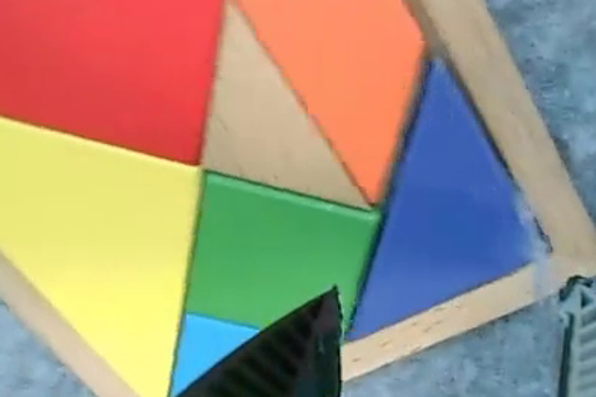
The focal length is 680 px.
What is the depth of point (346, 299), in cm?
14.7
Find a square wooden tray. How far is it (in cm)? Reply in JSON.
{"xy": [493, 75], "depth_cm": 12.5}
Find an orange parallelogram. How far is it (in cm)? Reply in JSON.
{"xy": [329, 15], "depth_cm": 12.0}
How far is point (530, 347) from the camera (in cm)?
16.4
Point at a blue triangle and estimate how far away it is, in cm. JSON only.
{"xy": [449, 194], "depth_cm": 13.5}
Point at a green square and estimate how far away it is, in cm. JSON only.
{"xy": [282, 247], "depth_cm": 14.1}
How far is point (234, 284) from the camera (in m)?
0.146
